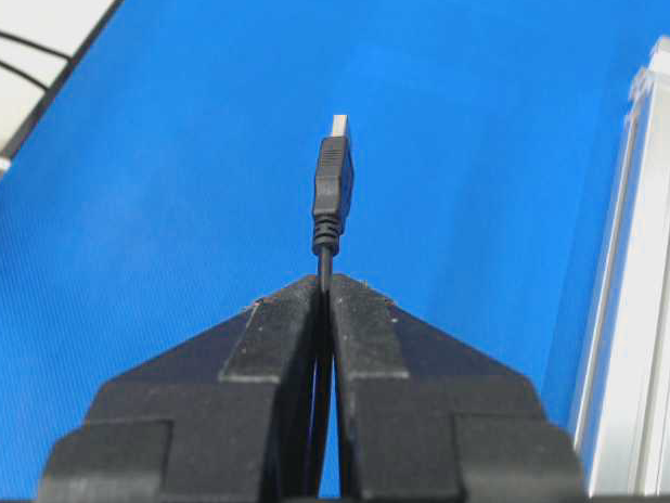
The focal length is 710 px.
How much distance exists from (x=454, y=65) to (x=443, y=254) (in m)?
0.09

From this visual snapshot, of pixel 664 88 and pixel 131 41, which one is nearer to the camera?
pixel 664 88

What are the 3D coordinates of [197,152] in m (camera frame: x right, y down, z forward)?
(-0.053, -0.039, 0.275)

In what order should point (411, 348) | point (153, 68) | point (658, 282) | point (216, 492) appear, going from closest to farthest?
point (216, 492)
point (411, 348)
point (658, 282)
point (153, 68)

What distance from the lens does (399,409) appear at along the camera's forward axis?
0.250ft

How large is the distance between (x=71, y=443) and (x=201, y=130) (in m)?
0.22

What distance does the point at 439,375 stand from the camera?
0.08 metres

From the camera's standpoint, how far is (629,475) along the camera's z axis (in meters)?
0.20

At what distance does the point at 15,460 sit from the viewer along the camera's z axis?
0.22 metres

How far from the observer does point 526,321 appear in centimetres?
24.7

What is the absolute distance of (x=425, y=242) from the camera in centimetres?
26.1

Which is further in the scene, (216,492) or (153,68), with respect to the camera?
(153,68)

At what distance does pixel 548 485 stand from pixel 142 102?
0.25 meters

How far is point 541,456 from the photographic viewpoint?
0.226 feet

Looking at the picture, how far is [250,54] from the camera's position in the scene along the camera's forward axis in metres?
0.30

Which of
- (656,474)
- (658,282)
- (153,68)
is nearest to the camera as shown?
(656,474)

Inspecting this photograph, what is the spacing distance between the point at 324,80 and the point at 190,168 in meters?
0.07

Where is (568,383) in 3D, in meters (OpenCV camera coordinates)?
(0.078, 0.044, 0.236)

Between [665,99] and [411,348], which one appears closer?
[411,348]

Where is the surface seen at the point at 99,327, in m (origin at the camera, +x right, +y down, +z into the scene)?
(-0.080, 0.026, 0.239)

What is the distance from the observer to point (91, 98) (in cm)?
28.4

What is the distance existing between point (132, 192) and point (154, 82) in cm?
5.3

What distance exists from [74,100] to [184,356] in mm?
221
